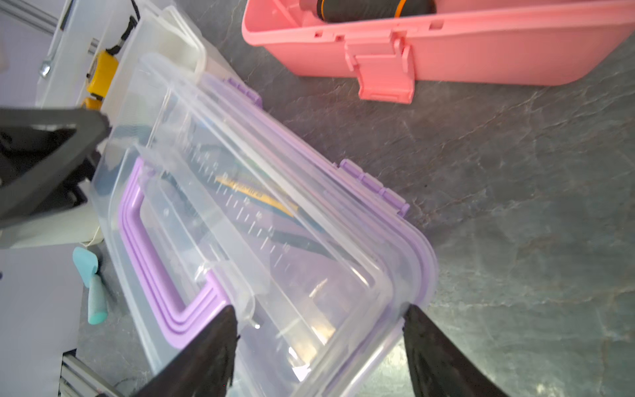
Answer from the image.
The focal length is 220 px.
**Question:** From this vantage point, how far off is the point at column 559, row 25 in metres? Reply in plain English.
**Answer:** The point at column 559, row 25 appears at a camera distance of 0.103 metres.

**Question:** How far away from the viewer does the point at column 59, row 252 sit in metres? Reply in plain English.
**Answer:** The z-distance from the camera to the point at column 59, row 252 is 0.514 metres.

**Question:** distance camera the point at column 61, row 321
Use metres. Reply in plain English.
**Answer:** The camera is separated from the point at column 61, row 321 by 0.509 metres.

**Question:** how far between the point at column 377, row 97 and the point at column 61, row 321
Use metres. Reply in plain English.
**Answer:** The point at column 61, row 321 lies at a distance from the point at column 377, row 97 of about 0.793 metres.

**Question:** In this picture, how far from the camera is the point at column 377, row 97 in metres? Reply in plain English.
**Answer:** The distance between the lens and the point at column 377, row 97 is 0.202 metres.

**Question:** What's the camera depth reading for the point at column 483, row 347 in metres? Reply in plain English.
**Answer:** The estimated depth of the point at column 483, row 347 from the camera is 0.157 metres.

